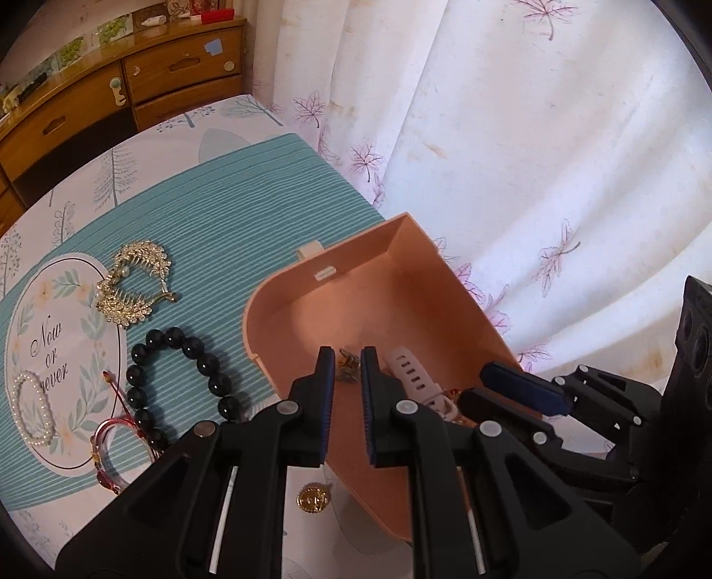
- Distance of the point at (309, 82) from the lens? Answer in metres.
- 0.419 metres
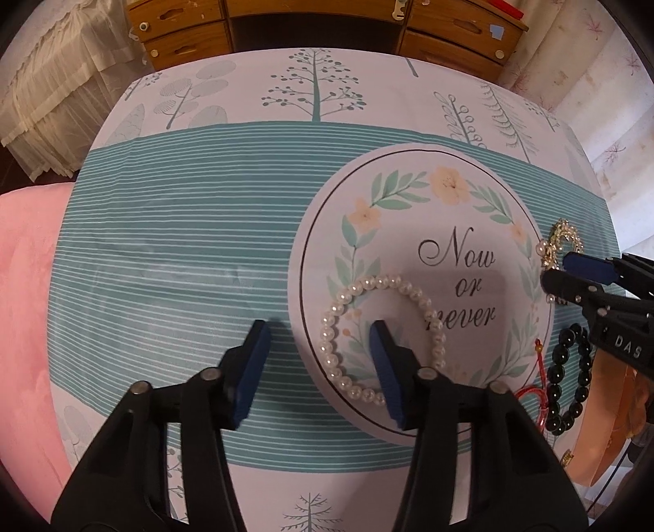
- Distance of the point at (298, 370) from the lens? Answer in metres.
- 0.122 metres
